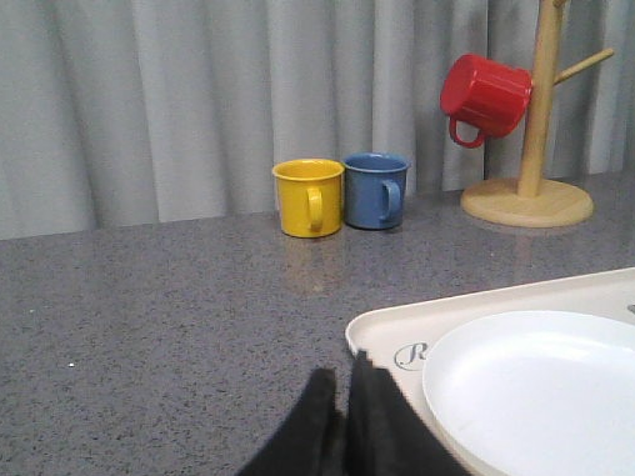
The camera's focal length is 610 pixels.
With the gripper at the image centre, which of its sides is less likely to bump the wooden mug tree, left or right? left
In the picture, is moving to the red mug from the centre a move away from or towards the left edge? away from
